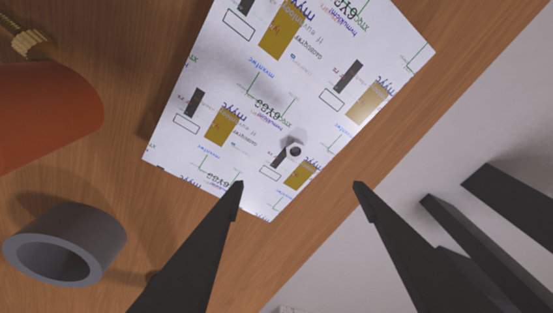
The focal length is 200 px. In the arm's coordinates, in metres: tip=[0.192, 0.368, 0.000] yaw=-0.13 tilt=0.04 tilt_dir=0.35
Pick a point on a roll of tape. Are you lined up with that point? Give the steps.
Roll of tape: pixel (72, 234)
Where the gripper would land: (290, 139)
Gap right in the image ≈ -0.241 m
Gap up in the image ≈ -0.108 m
Image right, in the arm's axes = (cos(yaw), sin(yaw)) = (cos(-0.13), sin(-0.13)) = (0.992, -0.130)
Image up, in the arm's axes = (-sin(yaw), cos(yaw)) = (0.130, 0.992)
Move = gap right · image right + gap up · image up = -0.241 · (0.992, -0.130) + (-0.108) · (0.130, 0.992) = (-0.253, -0.076) m
Goal = tip + move = (0.192, 0.368) + (-0.253, -0.076) = (-0.061, 0.292) m
Distance to move = √((-0.253)² + (-0.076)²) = 0.264 m
Lined up (within 0.02 m)? 0.264 ≥ 0.02, so no
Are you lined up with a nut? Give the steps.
Nut: pixel (295, 154)
Where the gripper would land: (290, 139)
Gap right in the image ≈ 0.006 m
Gap up in the image ≈ -0.012 m
Image right, in the arm's axes = (cos(yaw), sin(yaw)) = (cos(-0.13), sin(-0.13)) = (0.992, -0.130)
Image up, in the arm's axes = (-sin(yaw), cos(yaw)) = (0.130, 0.992)
Move = gap right · image right + gap up · image up = 0.006 · (0.992, -0.130) + (-0.012) · (0.130, 0.992) = (0.004, -0.013) m
Goal = tip + move = (0.192, 0.368) + (0.004, -0.013) = (0.196, 0.355) m
Distance to move = √(0.004² + (-0.013)²) = 0.014 m
Lined up (within 0.02 m)? 0.014 < 0.02, so yes
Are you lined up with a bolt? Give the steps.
Bolt: pixel (28, 40)
Where the gripper would land: (290, 139)
Gap right in the image ≈ -0.197 m
Gap up in the image ≈ 0.080 m
Image right, in the arm's axes = (cos(yaw), sin(yaw)) = (cos(-0.13), sin(-0.13)) = (0.992, -0.130)
Image up, in the arm's axes = (-sin(yaw), cos(yaw)) = (0.130, 0.992)
Move = gap right · image right + gap up · image up = -0.197 · (0.992, -0.130) + 0.080 · (0.130, 0.992) = (-0.185, 0.105) m
Goal = tip + move = (0.192, 0.368) + (-0.185, 0.105) = (0.007, 0.473) m
Distance to move = √((-0.185)² + 0.105²) = 0.213 m
Lined up (within 0.02 m)? 0.213 ≥ 0.02, so no
